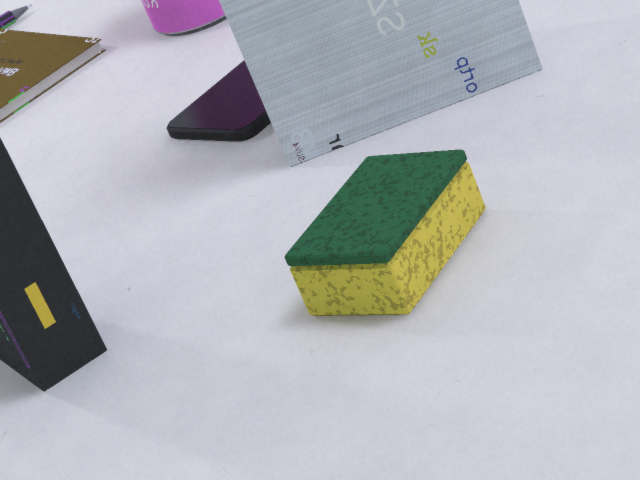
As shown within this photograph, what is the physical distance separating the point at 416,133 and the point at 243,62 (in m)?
0.196

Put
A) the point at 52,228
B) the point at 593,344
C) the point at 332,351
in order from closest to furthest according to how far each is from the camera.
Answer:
the point at 593,344 < the point at 332,351 < the point at 52,228

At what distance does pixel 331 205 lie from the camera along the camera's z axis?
3.041ft

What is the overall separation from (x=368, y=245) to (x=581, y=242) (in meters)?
0.098

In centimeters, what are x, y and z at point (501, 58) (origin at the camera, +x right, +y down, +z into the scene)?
(9.9, -9.9, 105.1)

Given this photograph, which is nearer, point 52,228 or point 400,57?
point 400,57

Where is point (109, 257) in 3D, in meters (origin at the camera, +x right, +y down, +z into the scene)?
(-0.115, 0.010, 1.054)

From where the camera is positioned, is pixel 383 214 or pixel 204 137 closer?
pixel 383 214

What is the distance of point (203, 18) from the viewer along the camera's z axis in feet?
4.265

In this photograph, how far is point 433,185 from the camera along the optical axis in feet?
2.971

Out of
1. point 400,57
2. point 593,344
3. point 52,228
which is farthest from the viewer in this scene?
point 52,228

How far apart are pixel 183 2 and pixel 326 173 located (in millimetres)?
294

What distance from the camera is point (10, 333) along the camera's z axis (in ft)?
3.075

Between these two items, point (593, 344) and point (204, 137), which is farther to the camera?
point (204, 137)

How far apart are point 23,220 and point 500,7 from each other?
0.290 m

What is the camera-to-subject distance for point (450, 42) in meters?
1.044

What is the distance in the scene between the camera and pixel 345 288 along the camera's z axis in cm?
89.2

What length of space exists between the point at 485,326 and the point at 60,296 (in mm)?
220

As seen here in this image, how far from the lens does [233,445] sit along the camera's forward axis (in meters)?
0.844

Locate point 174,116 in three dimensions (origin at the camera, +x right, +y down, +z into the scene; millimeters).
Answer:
(-90, -77, 1194)

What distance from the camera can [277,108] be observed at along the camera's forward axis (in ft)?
3.448

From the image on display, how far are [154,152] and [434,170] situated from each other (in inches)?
11.21

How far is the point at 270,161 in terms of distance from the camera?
108.5 centimetres
